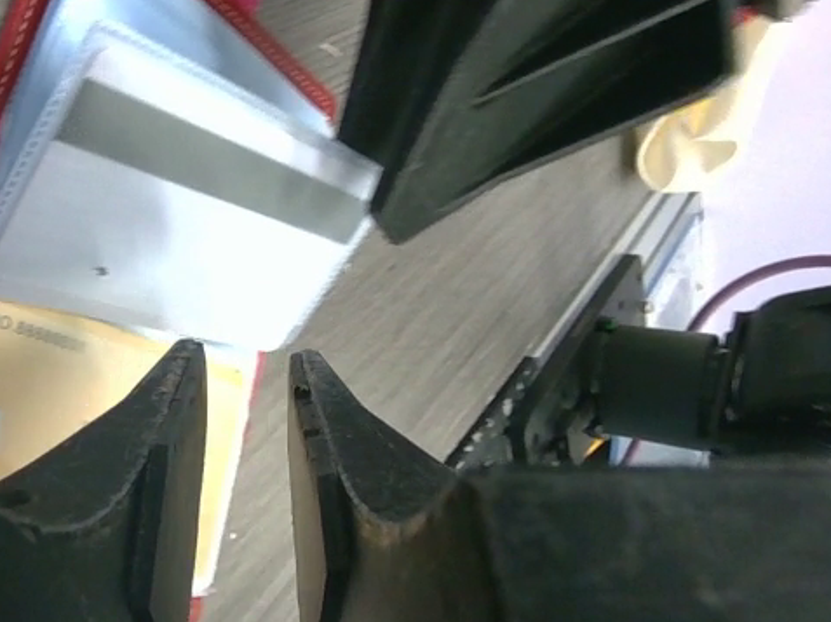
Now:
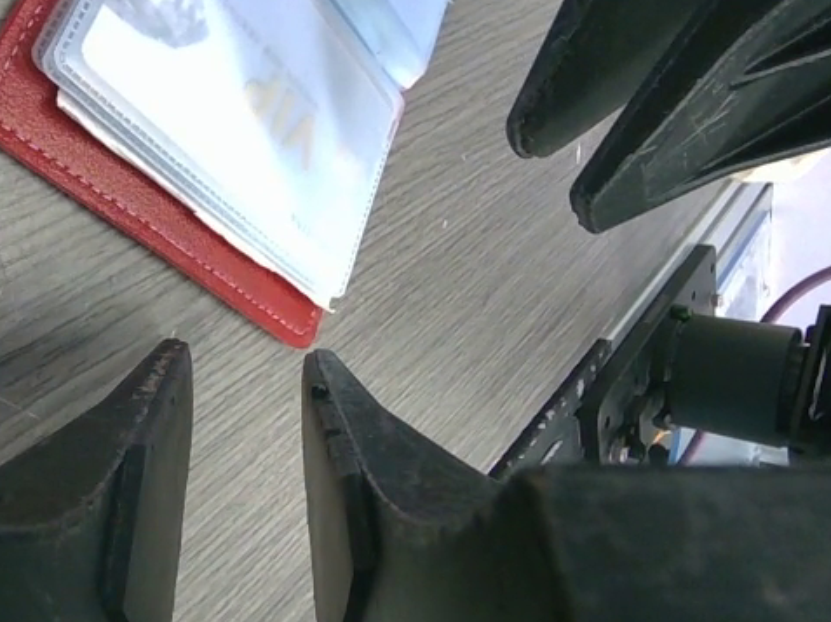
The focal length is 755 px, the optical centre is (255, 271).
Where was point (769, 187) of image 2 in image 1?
[694, 195]
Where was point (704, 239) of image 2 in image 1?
[630, 249]
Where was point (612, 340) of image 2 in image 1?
[539, 357]
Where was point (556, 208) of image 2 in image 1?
[464, 240]
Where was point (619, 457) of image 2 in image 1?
[553, 466]
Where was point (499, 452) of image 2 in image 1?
hidden
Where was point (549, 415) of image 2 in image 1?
[476, 438]
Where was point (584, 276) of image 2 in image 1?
[504, 298]
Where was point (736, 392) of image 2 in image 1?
[659, 401]
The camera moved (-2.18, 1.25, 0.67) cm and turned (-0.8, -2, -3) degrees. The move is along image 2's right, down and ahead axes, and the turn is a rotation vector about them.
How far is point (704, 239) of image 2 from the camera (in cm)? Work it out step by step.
Same point in image 1: (630, 249)
Lens distortion: small
Without the rotation = (630, 249) rotated by (0.8, 2, 3) degrees = (665, 259)
Disparity in x = 665 - 704 = -39 px
Pixels from centre = 665 - 255 = 410 px
Depth = (focal length * move right - pixels from centre * move ahead) / disparity = (755 * (-2.18) - 410 * 0.67) / (-39) = (-1645.9 - 274.7) / (-39) = -1920.6 / (-39) = 49.2 cm
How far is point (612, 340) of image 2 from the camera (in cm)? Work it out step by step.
Same point in image 1: (539, 357)
Lens distortion: small
Without the rotation = (539, 357) rotated by (0.8, 2, 3) degrees = (564, 363)
Disparity in x = 564 - 612 = -48 px
Pixels from centre = 564 - 255 = 309 px
Depth = (focal length * move right - pixels from centre * move ahead) / disparity = (755 * (-2.18) - 309 * 0.67) / (-48) = (-1645.9 - 207.03) / (-48) = -1852.93 / (-48) = 38.6 cm
